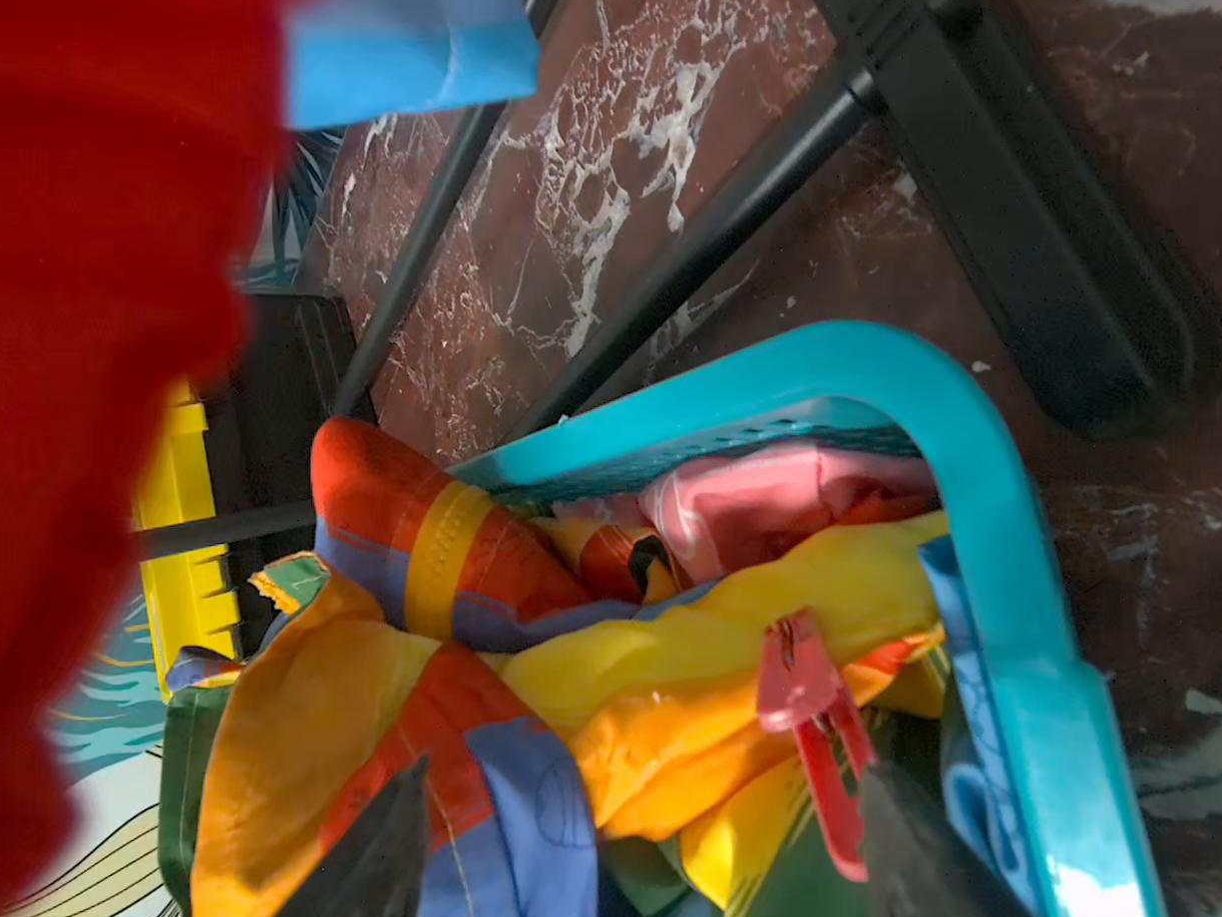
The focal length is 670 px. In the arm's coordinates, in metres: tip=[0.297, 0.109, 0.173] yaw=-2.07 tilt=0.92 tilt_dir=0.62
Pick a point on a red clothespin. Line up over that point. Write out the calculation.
Red clothespin: at (812, 720)
Spot straight below the gripper: (824, 699)
Offset right in the picture: about -0.001 m
Offset up in the picture: about -0.004 m
Picture right, in the arm's axes = (cos(yaw), sin(yaw)) = (cos(-2.07), sin(-2.07)) = (-0.479, -0.878)
Picture up, in the arm's axes = (-sin(yaw), cos(yaw)) = (0.878, -0.479)
Move = offset right * picture right + offset up * picture up = -0.001 * (-0.479, -0.878) + (-0.004) * (0.878, -0.479) = (-0.003, 0.003) m
New position = tip + move = (0.297, 0.109) + (-0.003, 0.003) = (0.294, 0.112) m
Length of the move = sqrt((-0.003)^2 + 0.003^2) = 0.004 m
Lined up already (within 0.02 m)? 0.004 < 0.02, so yes
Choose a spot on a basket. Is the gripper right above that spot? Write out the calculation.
Basket: at (994, 471)
Spot straight below the gripper: (824, 699)
Offset right in the picture: about 0.021 m
Offset up in the picture: about 0.041 m
Picture right, in the arm's axes = (cos(yaw), sin(yaw)) = (cos(-2.07), sin(-2.07)) = (-0.479, -0.878)
Picture up, in the arm's axes = (-sin(yaw), cos(yaw)) = (0.878, -0.479)
Move = offset right * picture right + offset up * picture up = 0.021 * (-0.479, -0.878) + 0.041 * (0.878, -0.479) = (0.026, -0.038) m
New position = tip + move = (0.297, 0.109) + (0.026, -0.038) = (0.323, 0.071) m
Length of the move = sqrt(0.026^2 + (-0.038)^2) = 0.046 m
Lined up (within 0.02 m)? 0.046 >= 0.02, so no
